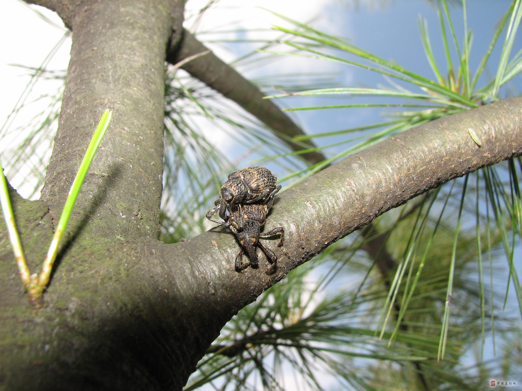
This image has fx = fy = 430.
how far point [240, 298] from the mating pair of beetle located at [248, 211]
In mm, please. Reply in plain English.
Roughly 13 mm.
Estimate the real-world distance between point [145, 280] and point [129, 81]. In mm, please. Reply in plain English.
Looks like 37 mm.
Please compare point [129, 81] and point [26, 290] and say which is nearer to the camera. Reply in plain English.
point [26, 290]
